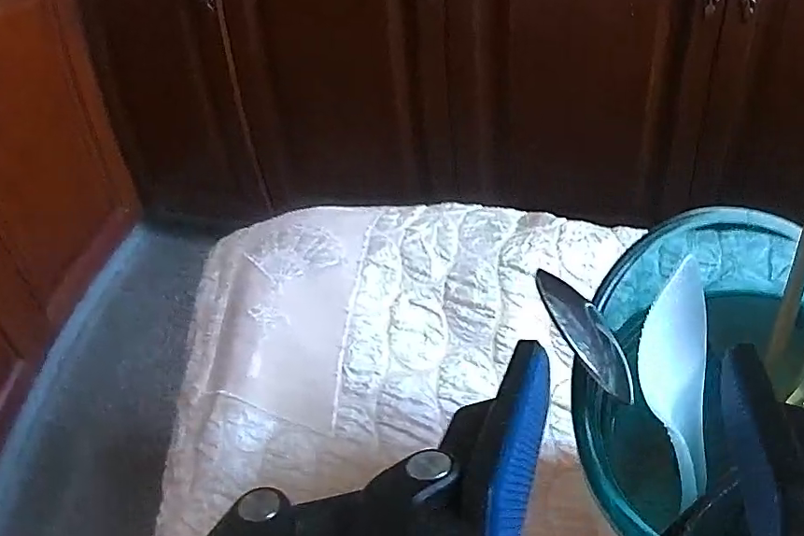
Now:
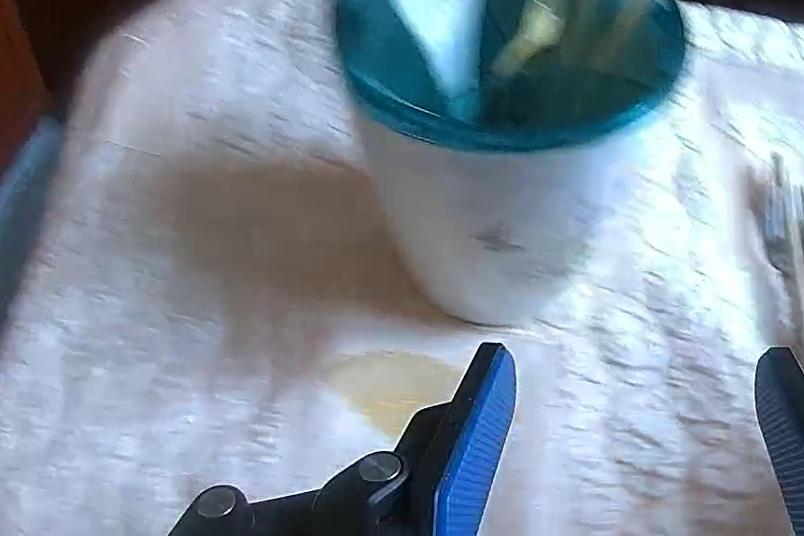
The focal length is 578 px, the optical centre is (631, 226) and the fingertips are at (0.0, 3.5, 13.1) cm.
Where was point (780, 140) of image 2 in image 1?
out of view
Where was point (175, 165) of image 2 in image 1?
[333, 445]
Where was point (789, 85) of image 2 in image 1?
out of view
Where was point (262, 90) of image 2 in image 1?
[425, 363]
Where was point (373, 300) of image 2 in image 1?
out of view
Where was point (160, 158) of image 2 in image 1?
[314, 433]
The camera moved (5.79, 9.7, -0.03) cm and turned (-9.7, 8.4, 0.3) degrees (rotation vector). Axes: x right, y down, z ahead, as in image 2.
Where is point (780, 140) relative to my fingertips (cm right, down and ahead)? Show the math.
Same point in image 1: out of view, so can't triangulate
Depth by eye: about 34.0 cm
Right of the camera: about 9.0 cm
Down from the camera: about -5.2 cm
From the fingertips = (right, down, depth) - fingertips = (9.0, -5.2, 34.0) - (0.0, 3.5, 13.1) = (9.0, -8.7, 20.9) cm
Between the fingers? no
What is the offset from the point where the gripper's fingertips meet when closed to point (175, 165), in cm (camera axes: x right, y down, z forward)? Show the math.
Same point in image 1: (333, 445)
Lens distortion: too large to triangulate
Depth by eye: about 22.3 cm
Right of the camera: about -23.1 cm
Down from the camera: about -3.1 cm
From the fingertips = (right, down, depth) - fingertips = (-23.1, -3.1, 22.3) - (0.0, 3.5, 13.1) = (-23.1, -6.6, 9.2) cm
Between the fingers? no
